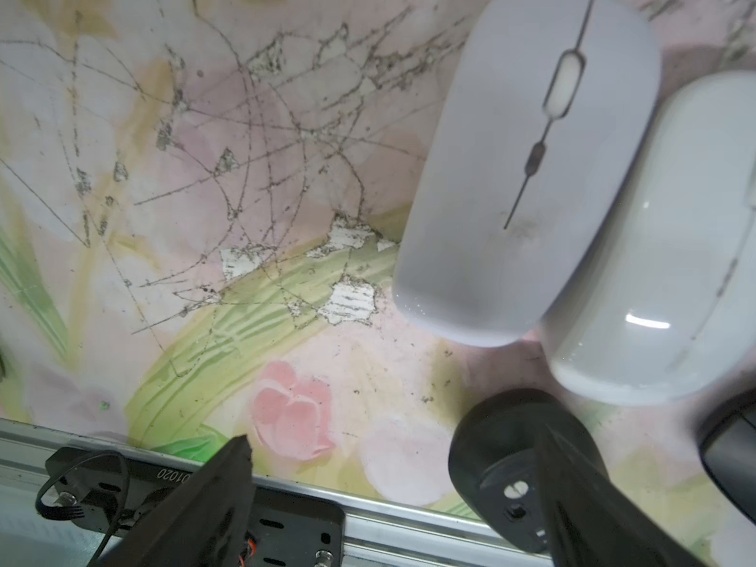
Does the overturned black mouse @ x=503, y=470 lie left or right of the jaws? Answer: right
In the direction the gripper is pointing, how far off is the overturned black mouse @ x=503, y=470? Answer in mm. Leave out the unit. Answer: 17
